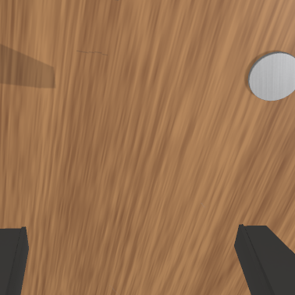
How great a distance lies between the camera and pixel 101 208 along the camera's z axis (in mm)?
220

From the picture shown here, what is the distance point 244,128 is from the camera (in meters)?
0.198

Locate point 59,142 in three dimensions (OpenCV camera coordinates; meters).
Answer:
(-0.042, -0.002, 0.197)

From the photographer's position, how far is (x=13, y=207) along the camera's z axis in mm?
217

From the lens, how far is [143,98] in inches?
7.36

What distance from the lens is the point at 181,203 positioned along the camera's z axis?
0.220m

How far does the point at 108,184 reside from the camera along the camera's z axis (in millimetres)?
211

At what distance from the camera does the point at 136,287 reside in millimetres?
252

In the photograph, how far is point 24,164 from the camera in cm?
20.3

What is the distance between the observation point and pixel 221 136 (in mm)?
199
